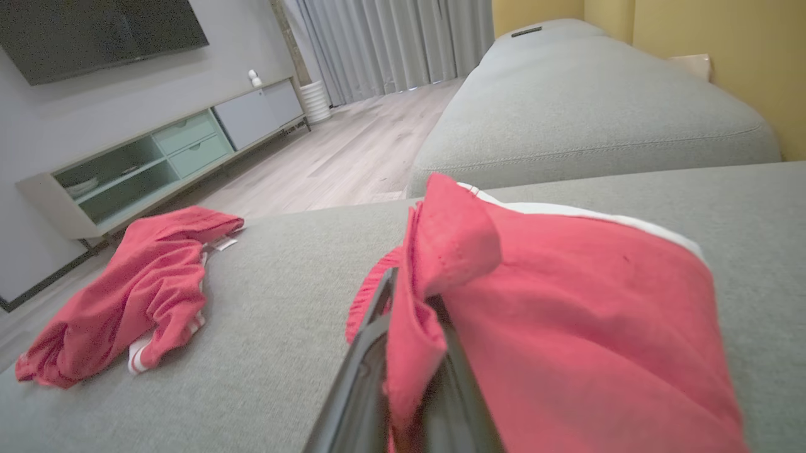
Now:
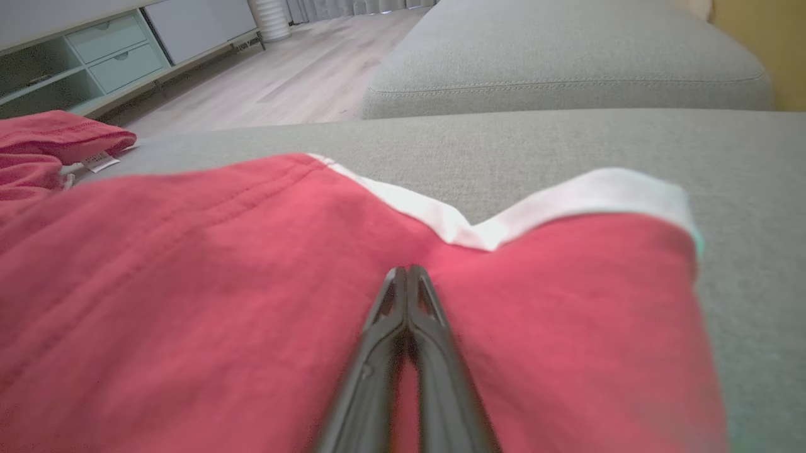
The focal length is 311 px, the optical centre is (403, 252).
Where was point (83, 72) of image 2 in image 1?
[164, 161]
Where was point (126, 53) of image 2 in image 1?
[199, 144]
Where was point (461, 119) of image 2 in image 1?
[499, 194]
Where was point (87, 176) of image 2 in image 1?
[215, 253]
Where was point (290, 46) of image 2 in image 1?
[332, 126]
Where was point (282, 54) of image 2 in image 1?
[325, 133]
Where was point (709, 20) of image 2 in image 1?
[710, 80]
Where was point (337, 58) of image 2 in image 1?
[373, 133]
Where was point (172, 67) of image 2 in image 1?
[235, 152]
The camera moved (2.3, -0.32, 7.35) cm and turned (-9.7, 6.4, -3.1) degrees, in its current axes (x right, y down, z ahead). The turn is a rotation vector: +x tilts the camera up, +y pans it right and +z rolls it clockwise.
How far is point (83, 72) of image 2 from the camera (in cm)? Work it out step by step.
Same point in image 1: (164, 161)
Lens distortion: too large to triangulate
Depth: about 145.6 cm
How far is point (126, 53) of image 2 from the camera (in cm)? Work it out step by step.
Same point in image 1: (199, 144)
Lens distortion: too large to triangulate
Depth: about 161.0 cm
